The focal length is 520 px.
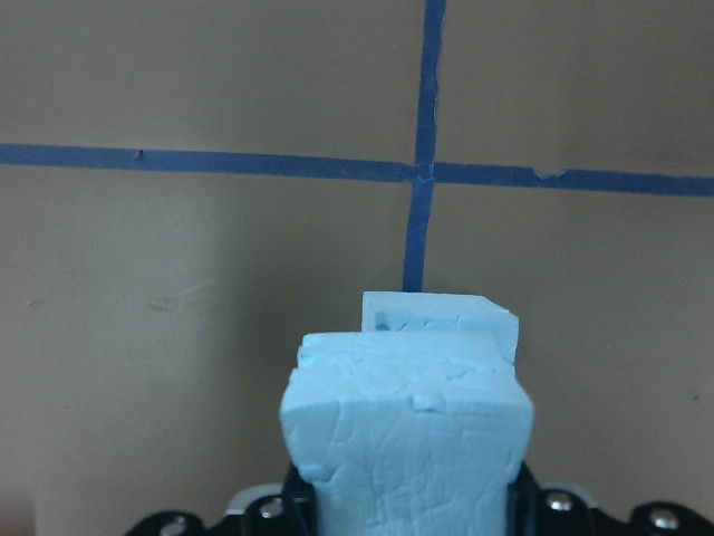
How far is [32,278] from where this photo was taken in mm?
258

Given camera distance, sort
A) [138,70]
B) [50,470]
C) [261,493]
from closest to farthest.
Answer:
1. [261,493]
2. [138,70]
3. [50,470]

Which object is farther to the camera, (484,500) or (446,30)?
(446,30)

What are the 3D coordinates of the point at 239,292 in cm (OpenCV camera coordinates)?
(-6.1, 1.1, 26.1)

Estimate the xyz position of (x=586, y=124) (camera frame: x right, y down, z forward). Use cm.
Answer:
(11.1, -7.2, 25.5)

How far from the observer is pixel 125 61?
24.8 centimetres

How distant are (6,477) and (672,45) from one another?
0.402 meters

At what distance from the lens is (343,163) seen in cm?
25.5

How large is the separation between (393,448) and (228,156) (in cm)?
17.8

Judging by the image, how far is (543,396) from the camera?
0.885ft

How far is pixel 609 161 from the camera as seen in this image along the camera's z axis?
257mm

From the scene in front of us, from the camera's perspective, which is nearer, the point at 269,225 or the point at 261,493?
the point at 261,493

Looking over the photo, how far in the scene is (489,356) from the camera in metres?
0.144

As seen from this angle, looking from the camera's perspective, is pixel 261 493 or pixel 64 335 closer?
pixel 261 493

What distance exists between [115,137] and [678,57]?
0.278 metres

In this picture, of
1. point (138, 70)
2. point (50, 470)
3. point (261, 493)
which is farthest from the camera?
point (50, 470)

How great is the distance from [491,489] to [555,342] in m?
0.157

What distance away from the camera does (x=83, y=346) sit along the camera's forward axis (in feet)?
0.862

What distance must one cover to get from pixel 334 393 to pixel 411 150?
16.0 centimetres

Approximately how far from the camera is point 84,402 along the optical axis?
26.6 cm

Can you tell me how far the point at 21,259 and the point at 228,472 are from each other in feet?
0.492

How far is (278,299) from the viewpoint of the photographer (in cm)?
26.2

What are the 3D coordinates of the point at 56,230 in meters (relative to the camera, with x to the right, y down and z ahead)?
(-0.150, -0.020, 0.256)
